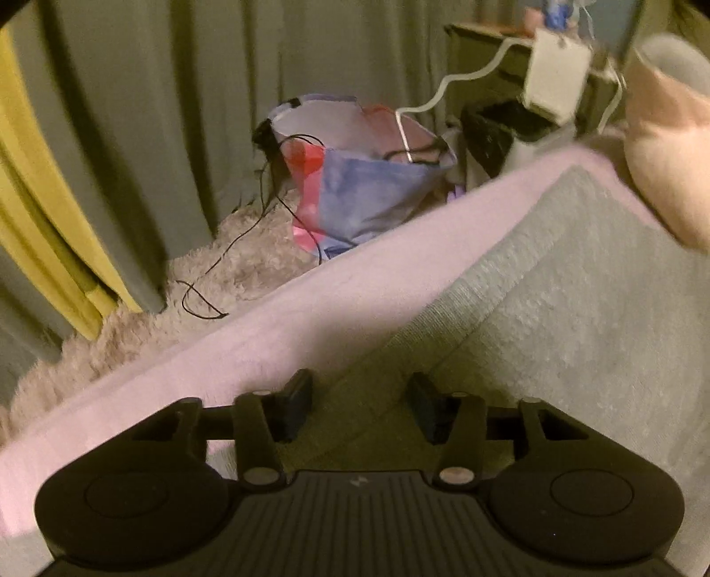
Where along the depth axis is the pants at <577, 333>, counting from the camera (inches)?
Somewhere near 6 inches.
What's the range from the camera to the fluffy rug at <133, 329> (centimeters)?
About 73 centimeters.
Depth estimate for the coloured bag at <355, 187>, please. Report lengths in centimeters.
65 centimeters, roughly.
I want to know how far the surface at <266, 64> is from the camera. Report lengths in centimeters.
The depth is 61 centimeters.
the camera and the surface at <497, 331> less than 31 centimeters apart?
Yes.
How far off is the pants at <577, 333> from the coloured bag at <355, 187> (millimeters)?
Straight line: 579 millimeters.
